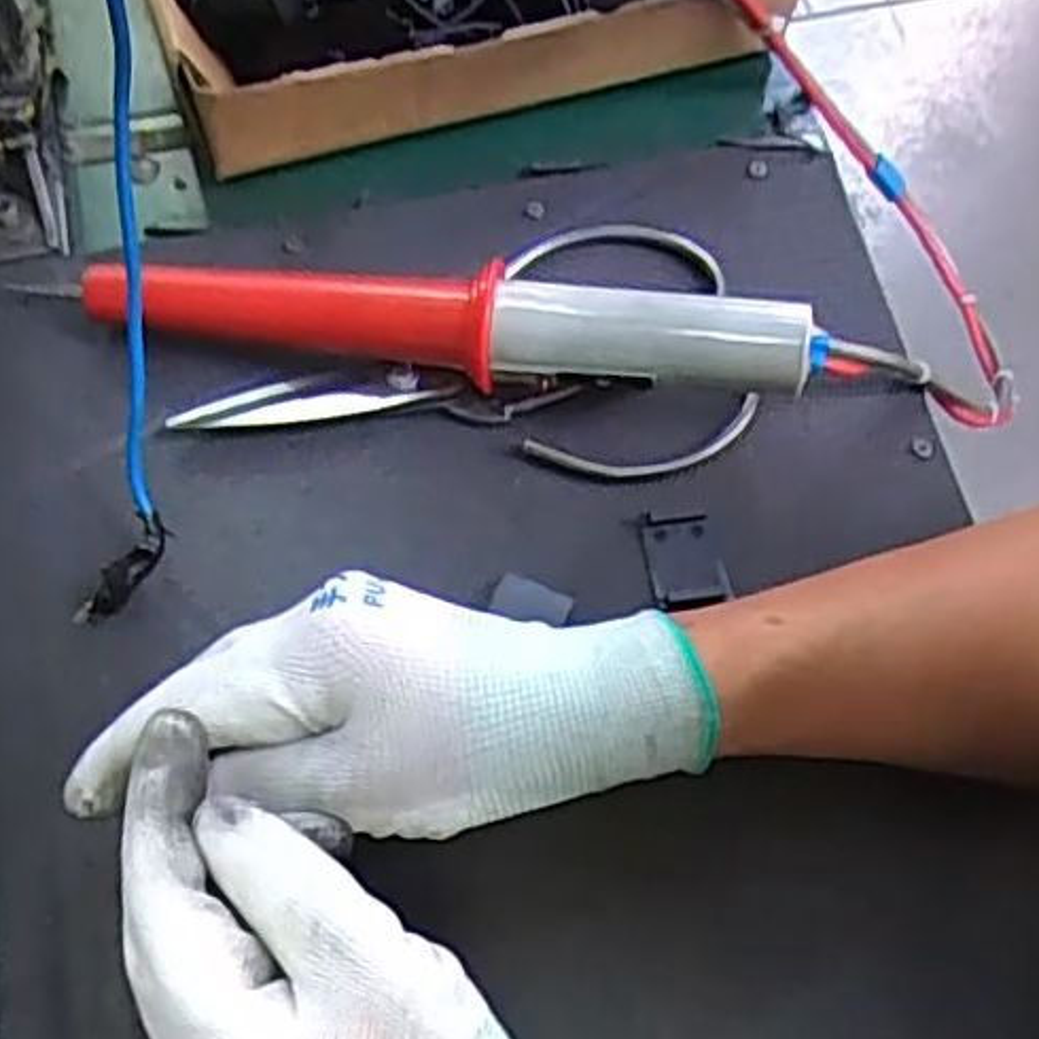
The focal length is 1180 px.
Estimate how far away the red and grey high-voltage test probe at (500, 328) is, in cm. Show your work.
Edges: (87, 316), (815, 316)
Actual span ~ 25.2 cm
Span in the image = 815 - 87 = 728 px
Depth = focal length * actual span / span in the image = 1180 * 25.2 / 728 = 40.8 cm
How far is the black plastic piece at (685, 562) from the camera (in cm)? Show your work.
Edges: (675, 516), (694, 607)
Actual span ~ 3.2 cm
Span in the image = sqrt((694 - 675)**2 + (607 - 516)**2) = 93 px
Depth = focal length * actual span / span in the image = 1180 * 3.2 / 93 = 40.6 cm
